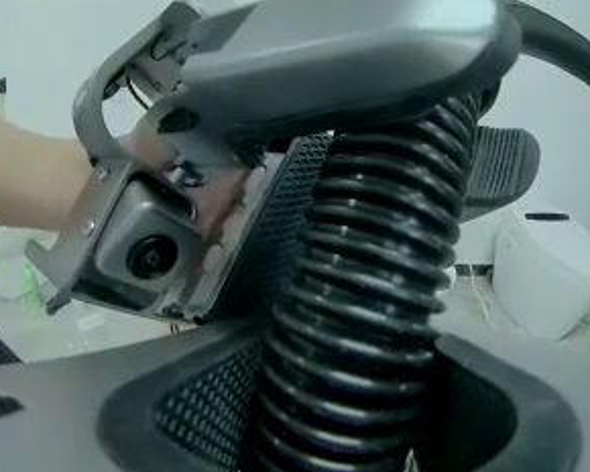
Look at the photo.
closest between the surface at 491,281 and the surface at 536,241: The surface at 536,241.
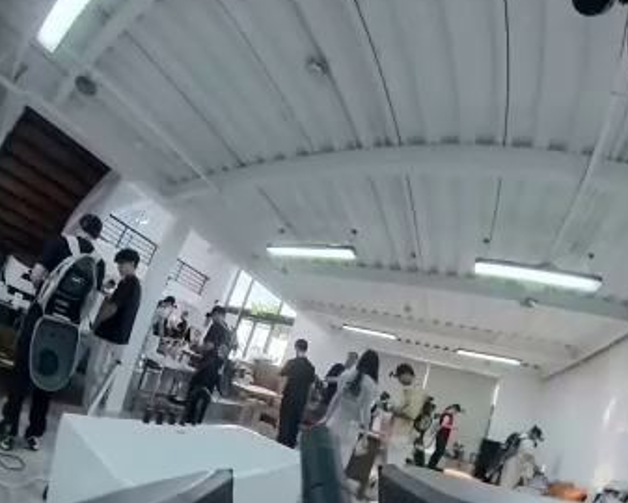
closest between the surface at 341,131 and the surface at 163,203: The surface at 341,131.
